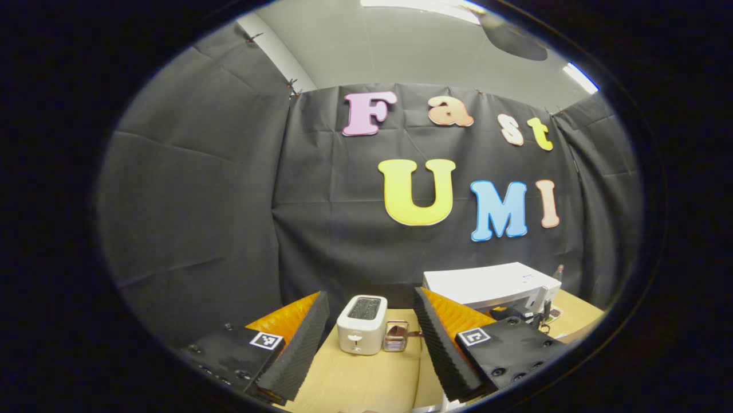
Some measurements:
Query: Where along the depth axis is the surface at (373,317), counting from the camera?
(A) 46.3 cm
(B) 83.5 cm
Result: (A)
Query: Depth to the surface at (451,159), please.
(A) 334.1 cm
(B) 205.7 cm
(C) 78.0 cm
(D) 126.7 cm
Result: (C)
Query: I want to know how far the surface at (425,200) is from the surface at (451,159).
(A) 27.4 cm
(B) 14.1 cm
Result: (A)
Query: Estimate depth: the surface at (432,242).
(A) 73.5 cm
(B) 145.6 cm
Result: (A)
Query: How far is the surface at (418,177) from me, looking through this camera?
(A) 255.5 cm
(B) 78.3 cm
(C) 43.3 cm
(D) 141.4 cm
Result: (B)
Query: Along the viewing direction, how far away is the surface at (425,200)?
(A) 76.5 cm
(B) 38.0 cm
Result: (A)
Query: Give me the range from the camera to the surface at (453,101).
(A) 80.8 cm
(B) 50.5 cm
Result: (A)
